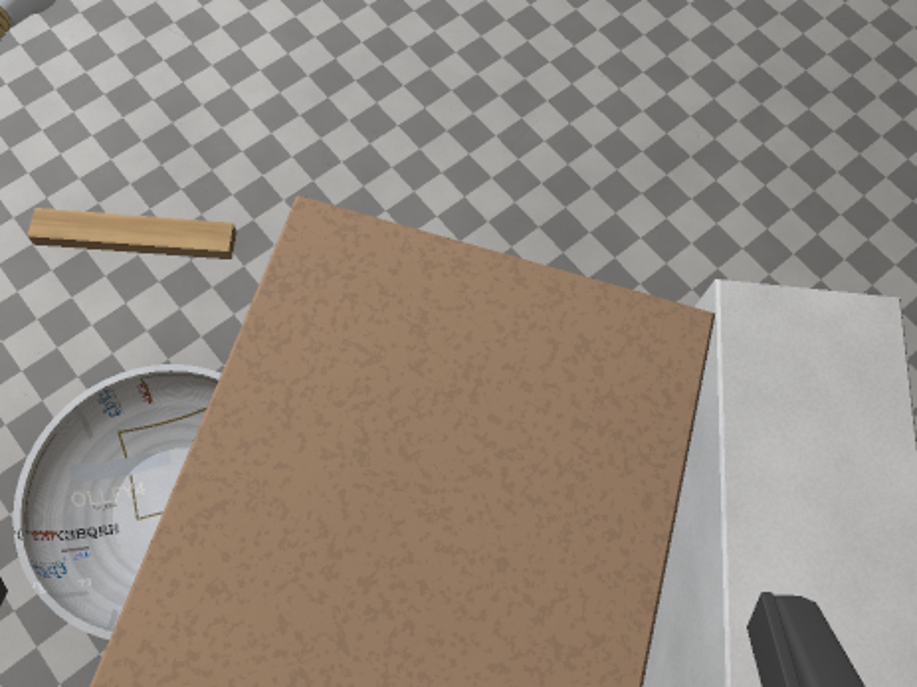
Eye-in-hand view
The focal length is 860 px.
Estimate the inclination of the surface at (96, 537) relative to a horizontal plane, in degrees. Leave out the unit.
31
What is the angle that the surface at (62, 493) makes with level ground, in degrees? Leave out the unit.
45
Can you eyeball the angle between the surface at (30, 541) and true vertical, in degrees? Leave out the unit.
18
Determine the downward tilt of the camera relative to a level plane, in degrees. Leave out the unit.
68
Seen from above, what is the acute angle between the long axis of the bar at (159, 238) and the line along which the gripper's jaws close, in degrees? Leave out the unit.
1
